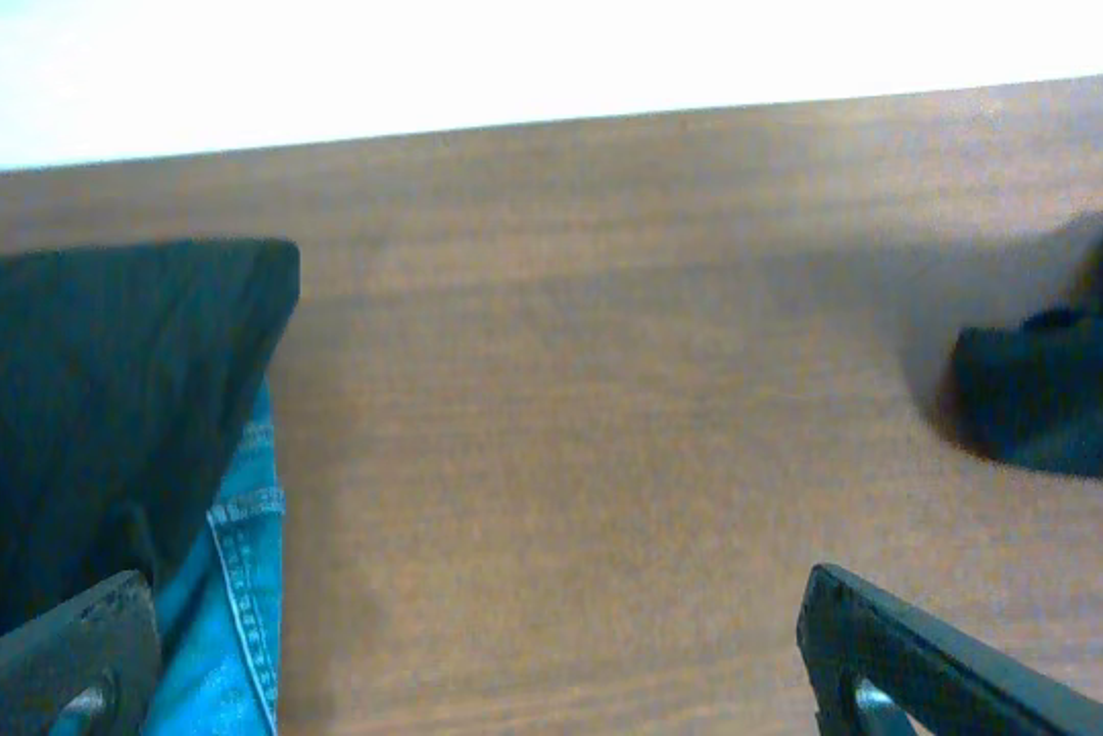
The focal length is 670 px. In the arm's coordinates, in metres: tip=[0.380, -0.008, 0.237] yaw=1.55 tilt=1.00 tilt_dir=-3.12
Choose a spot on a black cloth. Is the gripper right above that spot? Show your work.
Black cloth: pixel (1042, 375)
Spot straight below the gripper: (508, 719)
Error right in the image ≈ 0.287 m
Error up in the image ≈ 0.162 m
Image right, in the arm's axes = (cos(yaw), sin(yaw)) = (cos(1.55), sin(1.55)) = (0.021, 1.000)
Image up, in the arm's axes = (-sin(yaw), cos(yaw)) = (-1.000, 0.021)
Move = error right × image right + error up × image up = 0.287 × (0.021, 1.000) + 0.162 × (-1.000, 0.021) = (-0.156, 0.290) m
Goal = tip + move = (0.380, -0.008) + (-0.156, 0.290) = (0.224, 0.282) m
Distance to move = √((-0.156)² + 0.290²) = 0.329 m
Lined up (within 0.02 m)? 0.329 ≥ 0.02, so no
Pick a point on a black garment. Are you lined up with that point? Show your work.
Black garment: pixel (94, 348)
Spot straight below the gripper: (508, 719)
Error right in the image ≈ -0.189 m
Error up in the image ≈ 0.144 m
Image right, in the arm's axes = (cos(yaw), sin(yaw)) = (cos(1.55), sin(1.55)) = (0.021, 1.000)
Image up, in the arm's axes = (-sin(yaw), cos(yaw)) = (-1.000, 0.021)
Move = error right × image right + error up × image up = -0.189 × (0.021, 1.000) + 0.144 × (-1.000, 0.021) = (-0.148, -0.186) m
Goal = tip + move = (0.380, -0.008) + (-0.148, -0.186) = (0.232, -0.194) m
Distance to move = √((-0.148)² + (-0.186)²) = 0.238 m
Lined up (within 0.02 m)? 0.238 ≥ 0.02, so no
